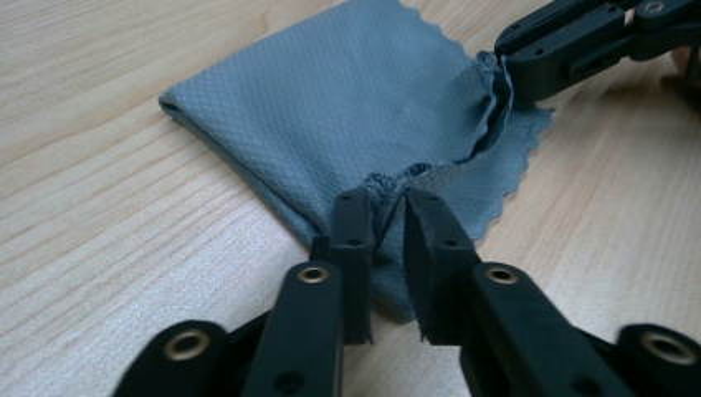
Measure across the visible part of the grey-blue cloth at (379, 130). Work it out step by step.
Real span ≈ 11.6 cm
Endpoints: (276, 34), (485, 230)
Span in the image = √((485 - 276)² + (230 - 34)²) = 287 px
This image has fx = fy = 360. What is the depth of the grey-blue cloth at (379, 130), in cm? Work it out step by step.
Distance from the camera = focal length × real span / span in the image = 360 × 11.6 / 287 = 14.6 cm
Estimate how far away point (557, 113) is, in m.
0.172
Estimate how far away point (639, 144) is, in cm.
16.8
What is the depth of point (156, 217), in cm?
11.5
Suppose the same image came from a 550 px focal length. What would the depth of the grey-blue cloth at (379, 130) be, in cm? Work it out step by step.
Distance from the camera = focal length × real span / span in the image = 550 × 11.6 / 287 = 22.2 cm
